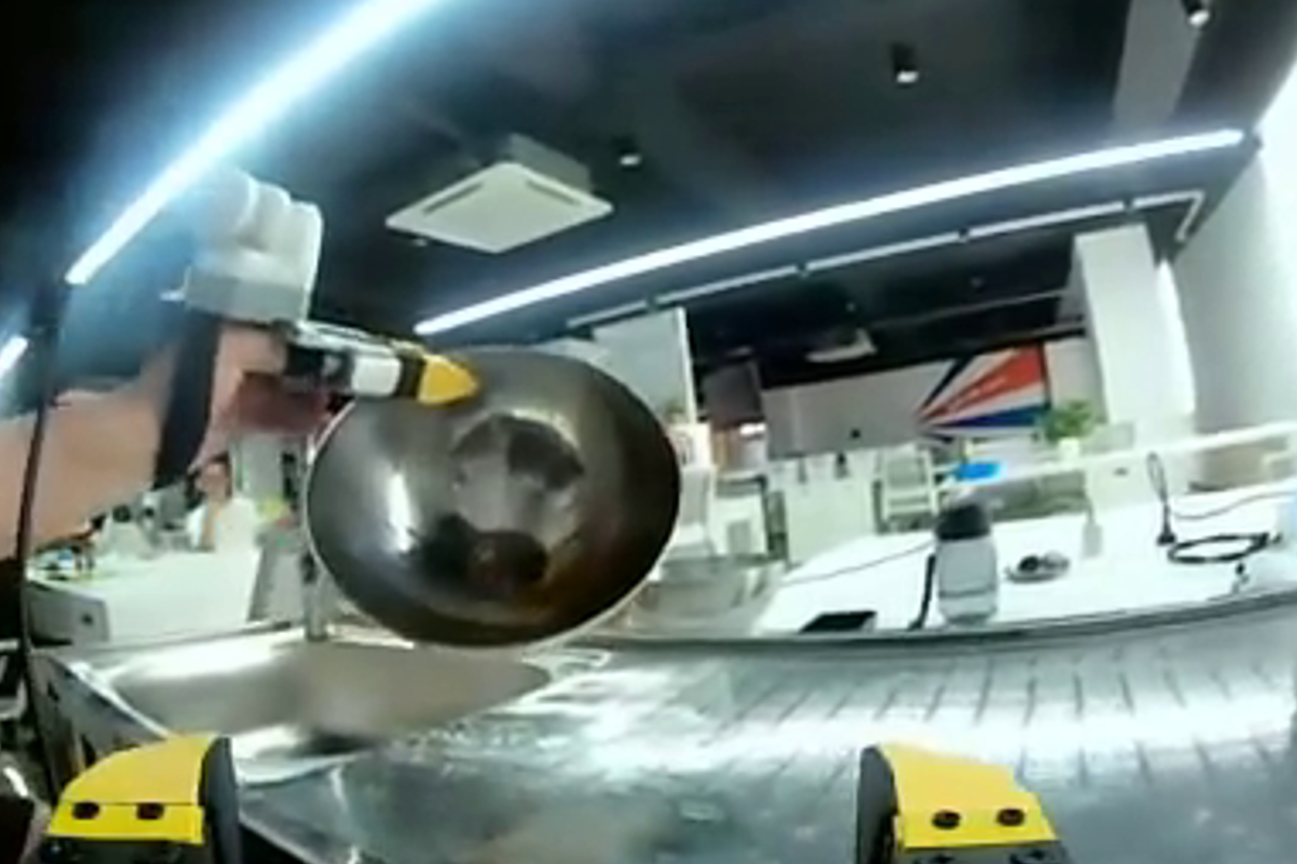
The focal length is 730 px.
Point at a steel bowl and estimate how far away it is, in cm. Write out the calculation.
Location: (503, 517)
Opposite edges: (305, 496), (677, 496)
Size in pixels = 677 - 305 = 372 px
Actual size ≈ 21.2 cm
Depth = focal length × actual size / size in pixels = 730 × 21.2 / 372 = 41.6 cm
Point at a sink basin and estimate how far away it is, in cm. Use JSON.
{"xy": [298, 705], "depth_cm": 75.6}
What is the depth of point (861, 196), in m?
4.100
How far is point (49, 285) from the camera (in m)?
3.798
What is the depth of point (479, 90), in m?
2.949
